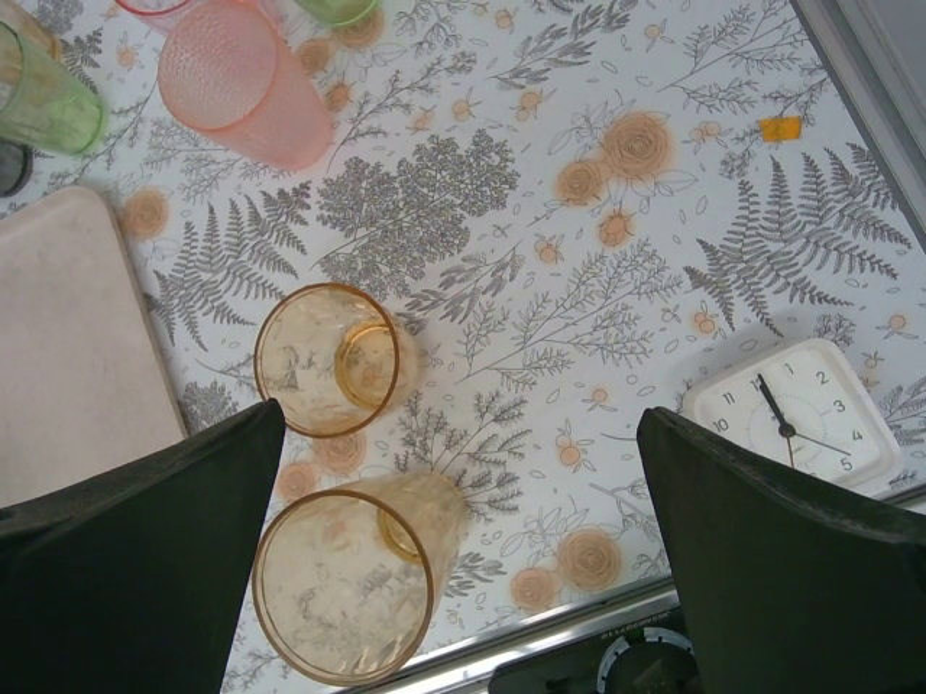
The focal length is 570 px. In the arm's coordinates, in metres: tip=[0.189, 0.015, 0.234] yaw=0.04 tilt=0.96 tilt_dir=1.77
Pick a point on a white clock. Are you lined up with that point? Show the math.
White clock: pixel (796, 405)
Spot straight below the gripper: (538, 400)
Gap right in the picture: about 0.145 m
Gap up in the picture: about 0.000 m
Picture right, in the arm's axes = (cos(yaw), sin(yaw)) = (cos(0.04), sin(0.04)) = (0.999, 0.040)
Picture up, in the arm's axes = (-sin(yaw), cos(yaw)) = (-0.040, 0.999)
Move = gap right * picture right + gap up * picture up = 0.145 * (0.999, 0.040) + 0.000 * (-0.040, 0.999) = (0.145, 0.006) m
New position = tip + move = (0.189, 0.015) + (0.145, 0.006) = (0.334, 0.021) m
Length of the move = sqrt(0.145^2 + 0.006^2) = 0.145 m
Lined up (within 0.02 m)? 0.145 >= 0.02, so no
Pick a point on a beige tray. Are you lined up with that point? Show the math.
Beige tray: pixel (88, 405)
Spot straight below the gripper: (538, 400)
Gap right in the picture: about -0.340 m
Gap up in the picture: about -0.008 m
Picture right, in the arm's axes = (cos(yaw), sin(yaw)) = (cos(0.04), sin(0.04)) = (0.999, 0.040)
Picture up, in the arm's axes = (-sin(yaw), cos(yaw)) = (-0.040, 0.999)
Move = gap right * picture right + gap up * picture up = -0.340 * (0.999, 0.040) + (-0.008) * (-0.040, 0.999) = (-0.339, -0.022) m
New position = tip + move = (0.189, 0.015) + (-0.339, -0.022) = (-0.150, -0.007) m
Length of the move = sqrt((-0.339)^2 + (-0.022)^2) = 0.340 m
Lined up (within 0.02 m)? 0.340 >= 0.02, so no
